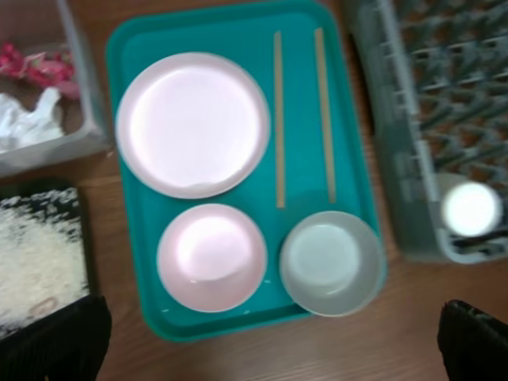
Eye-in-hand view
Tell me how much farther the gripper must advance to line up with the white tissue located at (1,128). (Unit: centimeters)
30.5 cm
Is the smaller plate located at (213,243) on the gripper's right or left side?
left
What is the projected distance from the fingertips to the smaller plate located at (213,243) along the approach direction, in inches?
11.0 in
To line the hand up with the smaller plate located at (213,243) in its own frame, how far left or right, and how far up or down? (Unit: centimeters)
left: 7.7 cm / down: 16.9 cm
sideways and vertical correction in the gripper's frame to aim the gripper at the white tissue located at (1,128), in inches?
left: 12.2 in / down: 1.3 in
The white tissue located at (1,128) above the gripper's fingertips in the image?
yes
